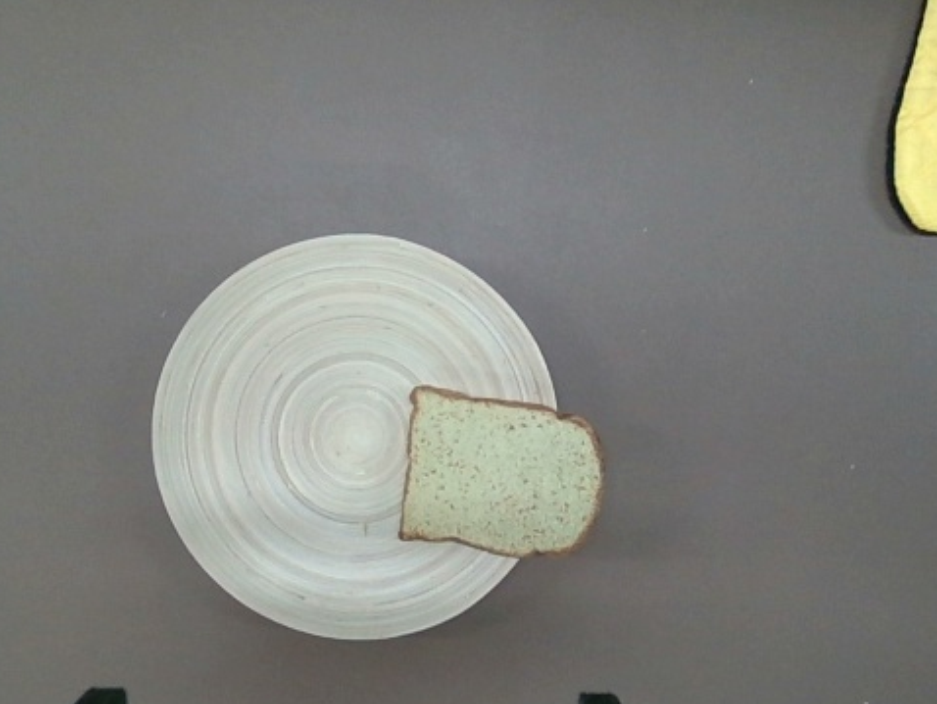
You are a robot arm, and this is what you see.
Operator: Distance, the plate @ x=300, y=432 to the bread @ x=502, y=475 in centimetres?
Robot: 15.8
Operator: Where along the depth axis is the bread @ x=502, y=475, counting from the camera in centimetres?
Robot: 53.7
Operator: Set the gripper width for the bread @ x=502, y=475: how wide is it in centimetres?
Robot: 13.8
